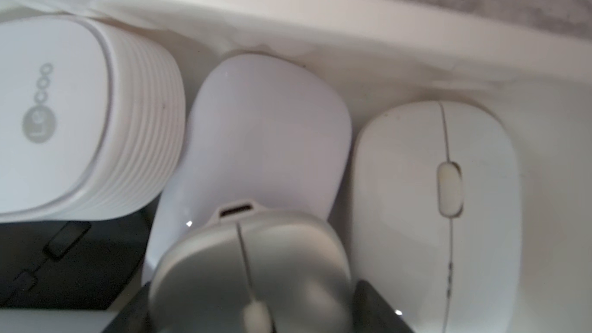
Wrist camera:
Prompt: Distance from the end of the fingers to the black mouse at pixel [40, 260], please. (Unit: mm) Answer in JSON.
Response: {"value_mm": 77}

Prompt: Lining up with the silver mouse at pixel [202, 270] — what's the left/right and up/down move for the gripper in mm? Answer in JSON. Count right and down as positive.
Response: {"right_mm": -15, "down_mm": -28}

Prompt: Give me the fingertip distance to the glossy white mouse at pixel [265, 125]. (Unit: mm) Answer in JSON.
Response: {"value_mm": 52}

Prompt: Compared with the jaws, is the flat white mouse at pixel [437, 189] on the left or the right? Answer in JSON.
Response: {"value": "right"}

Prompt: How much higher or lower than the tool line is the flat white mouse at pixel [437, 189], as seen by the wrist camera in mm? Answer in JSON. Count down as positive.
Response: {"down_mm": -32}

Prompt: Which direction, left or right, aligns the end effector with the white ribbed mouse at pixel [10, 125]? Answer in JSON.
Response: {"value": "left"}

Prompt: What's the depth of the white ribbed mouse at pixel [10, 125] in this frame in mm? Answer in JSON.
Response: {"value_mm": 76}

Prompt: From the wrist camera's point of view, how high or low is the white ribbed mouse at pixel [10, 125] relative to the gripper's aim in mm? Answer in JSON. Use signs: + is down.
Response: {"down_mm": -55}

